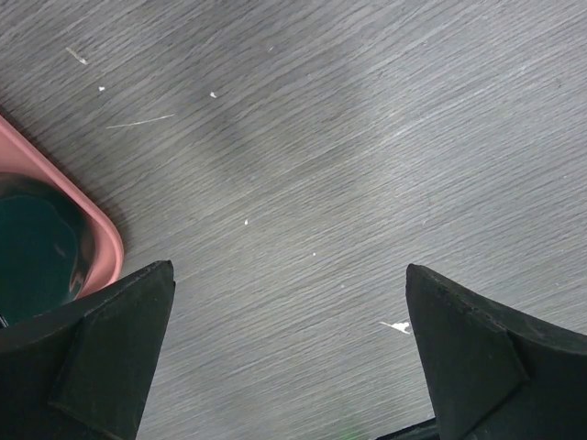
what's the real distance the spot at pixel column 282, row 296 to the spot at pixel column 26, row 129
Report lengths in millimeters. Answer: roughly 173 mm
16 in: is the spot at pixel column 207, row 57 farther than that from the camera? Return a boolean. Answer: false
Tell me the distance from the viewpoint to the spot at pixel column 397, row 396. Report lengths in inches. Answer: roughly 11.8 in
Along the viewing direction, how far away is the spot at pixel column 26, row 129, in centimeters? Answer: roughly 20.8 cm
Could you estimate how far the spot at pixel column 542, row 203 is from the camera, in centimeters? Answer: roughly 23.1 cm
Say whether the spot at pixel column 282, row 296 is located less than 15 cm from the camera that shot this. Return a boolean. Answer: false
